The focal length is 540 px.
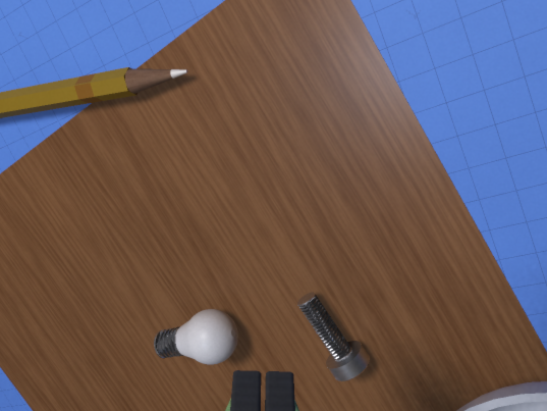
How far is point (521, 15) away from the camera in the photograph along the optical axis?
5.88 inches

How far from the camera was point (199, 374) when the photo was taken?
9.64 inches

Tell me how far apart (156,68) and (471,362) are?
6.04 inches

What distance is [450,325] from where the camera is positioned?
7.61 inches

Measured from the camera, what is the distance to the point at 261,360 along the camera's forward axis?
0.752 ft

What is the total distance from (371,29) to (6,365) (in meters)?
0.26

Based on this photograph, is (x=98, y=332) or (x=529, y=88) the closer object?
(x=529, y=88)

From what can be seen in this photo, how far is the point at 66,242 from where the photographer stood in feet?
0.79

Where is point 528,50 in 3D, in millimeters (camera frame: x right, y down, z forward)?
(71, -43, 152)

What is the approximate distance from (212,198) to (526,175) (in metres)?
0.11

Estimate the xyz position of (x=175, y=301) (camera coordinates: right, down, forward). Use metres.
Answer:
(-0.042, 0.041, 0.232)

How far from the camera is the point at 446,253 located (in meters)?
0.18

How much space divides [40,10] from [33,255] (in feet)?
0.37

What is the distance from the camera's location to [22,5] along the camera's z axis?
0.657 ft

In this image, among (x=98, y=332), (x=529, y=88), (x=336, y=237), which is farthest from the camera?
(x=98, y=332)

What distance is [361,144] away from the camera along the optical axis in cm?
17.8

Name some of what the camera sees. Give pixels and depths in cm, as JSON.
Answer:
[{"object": "bolt", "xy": [341, 350], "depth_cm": 20.1}, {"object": "bulb", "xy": [200, 338], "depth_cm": 20.8}, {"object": "pencil", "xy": [48, 96], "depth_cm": 20.0}]
